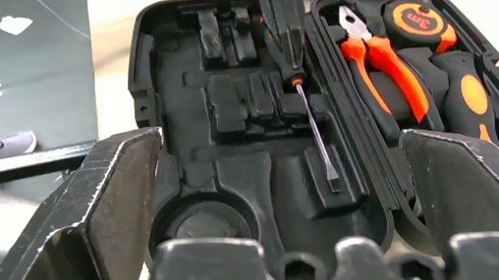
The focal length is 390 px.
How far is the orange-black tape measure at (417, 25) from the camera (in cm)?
34.7
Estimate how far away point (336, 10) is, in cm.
35.0
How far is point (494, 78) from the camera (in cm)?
29.5
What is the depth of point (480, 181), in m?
0.069
